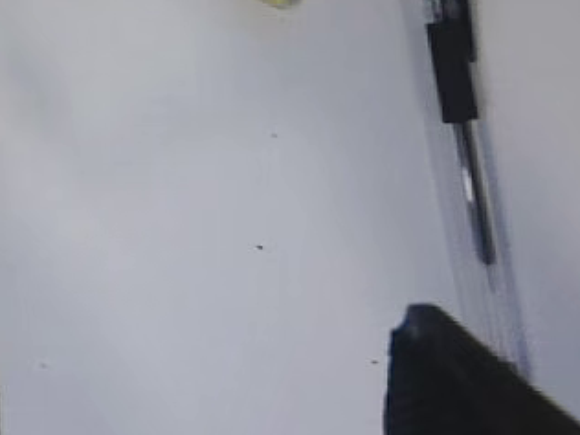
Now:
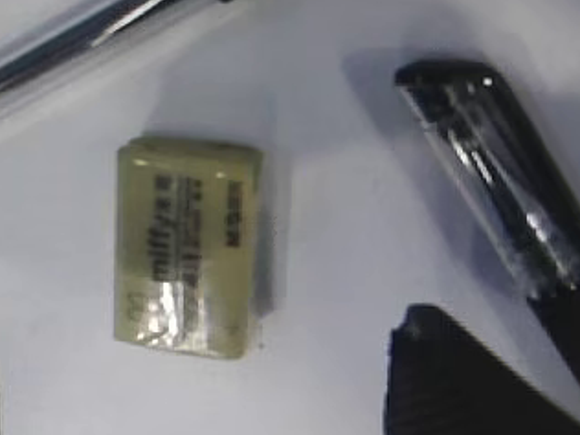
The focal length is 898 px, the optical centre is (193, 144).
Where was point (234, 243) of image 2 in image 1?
out of view
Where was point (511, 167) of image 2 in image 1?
out of view
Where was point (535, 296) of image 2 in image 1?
[430, 21]
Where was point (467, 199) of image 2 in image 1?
out of view
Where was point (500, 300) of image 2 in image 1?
[411, 25]
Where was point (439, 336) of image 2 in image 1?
on the gripper
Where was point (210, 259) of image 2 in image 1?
out of view
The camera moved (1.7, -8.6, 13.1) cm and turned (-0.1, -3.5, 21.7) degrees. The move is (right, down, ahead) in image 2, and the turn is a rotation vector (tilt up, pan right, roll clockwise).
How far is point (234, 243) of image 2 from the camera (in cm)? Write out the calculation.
Match in image 1: out of view, so can't triangulate
Estimated depth ≈ 13.6 cm
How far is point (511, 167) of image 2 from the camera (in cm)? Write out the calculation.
Match in image 1: out of view, so can't triangulate
Estimated depth ≈ 12.8 cm
